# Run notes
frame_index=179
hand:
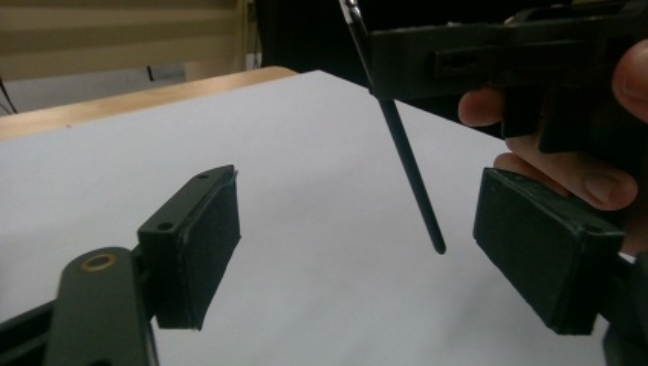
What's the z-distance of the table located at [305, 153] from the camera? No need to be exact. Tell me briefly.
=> Estimated at 35 centimeters.
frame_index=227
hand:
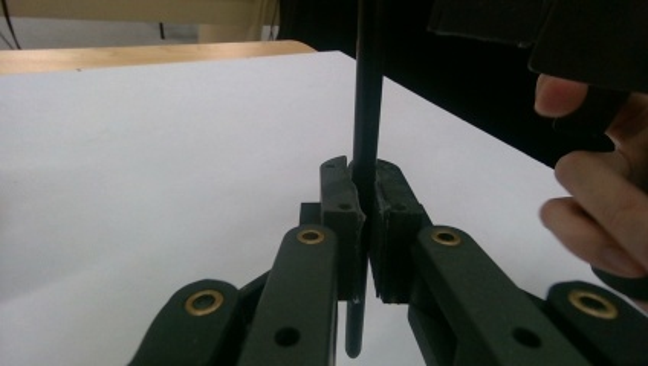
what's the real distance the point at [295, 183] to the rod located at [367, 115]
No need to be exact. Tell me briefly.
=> approx 19 centimeters
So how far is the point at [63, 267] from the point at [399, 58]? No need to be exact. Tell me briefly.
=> Best guess: 108 centimeters.
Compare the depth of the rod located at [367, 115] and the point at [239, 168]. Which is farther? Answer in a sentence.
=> My answer is the point at [239, 168].
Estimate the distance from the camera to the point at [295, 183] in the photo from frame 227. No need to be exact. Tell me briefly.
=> Roughly 27 centimeters.
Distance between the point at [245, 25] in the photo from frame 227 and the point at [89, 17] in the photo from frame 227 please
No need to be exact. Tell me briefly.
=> Just about 70 centimeters.
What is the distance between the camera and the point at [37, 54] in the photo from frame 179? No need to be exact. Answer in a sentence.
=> That's 120 centimeters.
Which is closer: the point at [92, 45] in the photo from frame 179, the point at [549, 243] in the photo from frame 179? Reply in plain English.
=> Should be the point at [549, 243] in the photo from frame 179.
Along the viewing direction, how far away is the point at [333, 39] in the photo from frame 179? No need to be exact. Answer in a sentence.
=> The depth is 122 centimeters.
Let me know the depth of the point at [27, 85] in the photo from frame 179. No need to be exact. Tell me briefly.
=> 187 centimeters from the camera.
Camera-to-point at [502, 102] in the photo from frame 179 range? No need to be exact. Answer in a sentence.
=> It's roughly 14 centimeters from the lens.
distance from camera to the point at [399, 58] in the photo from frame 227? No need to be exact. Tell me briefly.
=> Roughly 108 centimeters.
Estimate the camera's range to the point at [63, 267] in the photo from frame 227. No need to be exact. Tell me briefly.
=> Estimated at 17 centimeters.
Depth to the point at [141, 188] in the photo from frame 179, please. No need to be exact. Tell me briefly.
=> Approximately 27 centimeters.
